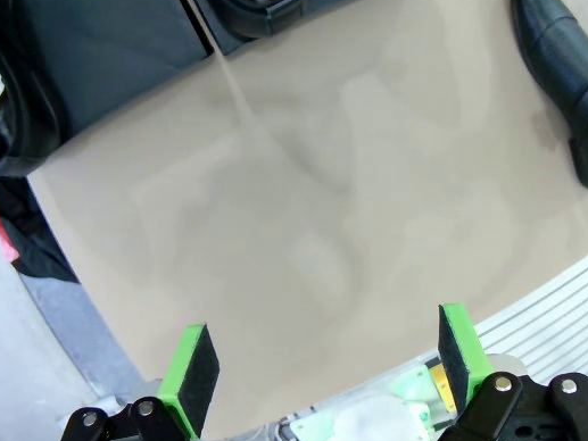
Measured from the camera, the point at (524, 244) is 43cm away.
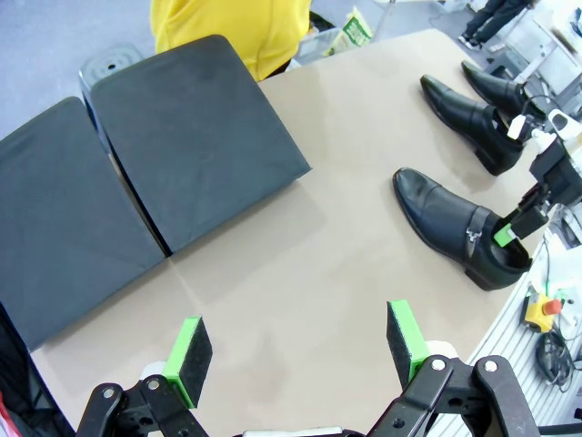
Measured from the camera, the point at (365, 197) is 52cm away.
